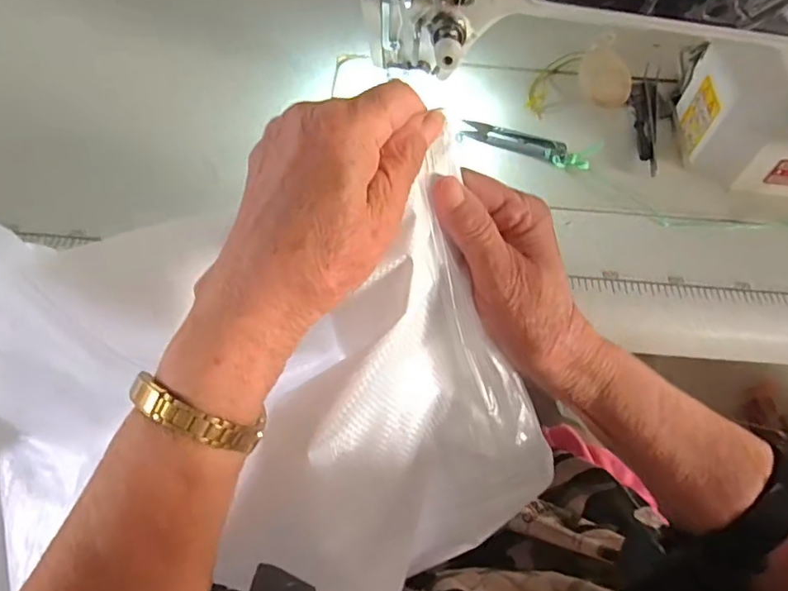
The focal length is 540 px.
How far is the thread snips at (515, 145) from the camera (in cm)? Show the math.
Edge pixels: (461, 124), (589, 164)
Physical size ≈ 11.7 cm
Size in pixels = √((589 - 461)² + (164 - 124)²) = 134 px
Depth = focal length × physical size / size in pixels = 540 × 11.7 / 134 = 47.1 cm
